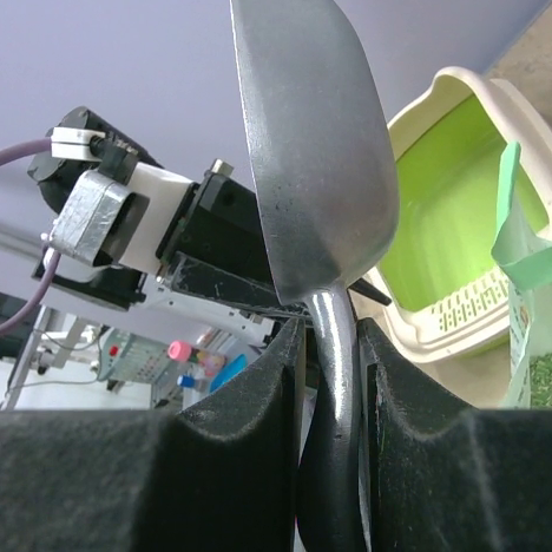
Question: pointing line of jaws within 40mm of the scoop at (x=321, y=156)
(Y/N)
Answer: N

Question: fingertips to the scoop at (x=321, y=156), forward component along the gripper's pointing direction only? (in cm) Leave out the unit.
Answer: 1.6

